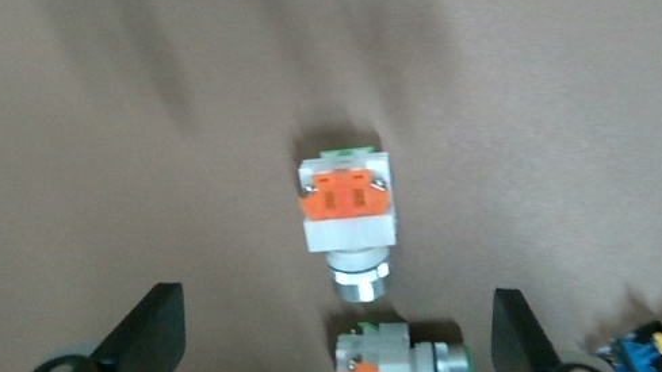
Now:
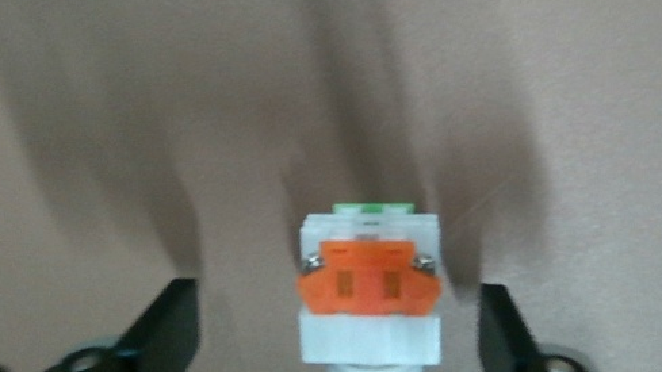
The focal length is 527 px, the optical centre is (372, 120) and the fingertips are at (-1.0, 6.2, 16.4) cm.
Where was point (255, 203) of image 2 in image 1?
[265, 143]
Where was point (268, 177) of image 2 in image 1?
[272, 131]
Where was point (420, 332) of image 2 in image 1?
[380, 225]
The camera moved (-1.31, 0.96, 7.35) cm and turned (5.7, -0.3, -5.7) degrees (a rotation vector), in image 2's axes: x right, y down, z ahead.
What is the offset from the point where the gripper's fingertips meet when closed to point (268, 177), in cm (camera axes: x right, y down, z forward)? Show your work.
Same point in image 1: (272, 131)
Lens distortion: small
Corrected for the turn = (272, 131) rotated by (-5.7, 0.3, 5.7) degrees = (271, 174)
Parallax in x = 271 - 268 = 3 px, too small to triangulate
Depth ≈ 15.8 cm
Right of the camera = (x - centre x) · depth / focal length = (268 - 372) · 15.8 / 527 = -3.1 cm
Down from the camera = (y - centre y) · depth / focal length = (177 - 120) · 15.8 / 527 = 1.7 cm
From the fingertips = (right, down, depth) - fingertips = (-3.1, 1.7, 15.8) - (-1.0, 6.2, 16.4) = (-2.1, -4.5, -0.6) cm
Would the fingertips close on that exact spot? no
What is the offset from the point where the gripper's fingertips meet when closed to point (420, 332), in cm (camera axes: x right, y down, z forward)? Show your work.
Same point in image 1: (380, 225)
Lens distortion: small
Corrected for the turn = (380, 225) rotated by (-5.7, 0.3, 5.7) degrees = (370, 281)
Parallax in y = 281 - 332 = -51 px
Pixels from centre = 281 - 120 = 161 px
Depth = (focal length · move down - pixels from centre · move ahead) / parallax = (527 · 0.96 - 161 · 7.35) / (-51) = (505.92 - 1183.35) / (-51) = -677.43 / (-51) = 13.3 cm
Right of the camera = (x - centre x) · depth / focal length = (420 - 372) · 13.3 / 527 = 1.2 cm
Down from the camera = (y - centre y) · depth / focal length = (332 - 120) · 13.3 / 527 = 5.4 cm
From the fingertips = (right, down, depth) - fingertips = (1.2, 5.4, 13.3) - (-1.0, 6.2, 16.4) = (2.2, -0.8, -3.1) cm
Would the fingertips close on that exact spot? maybe
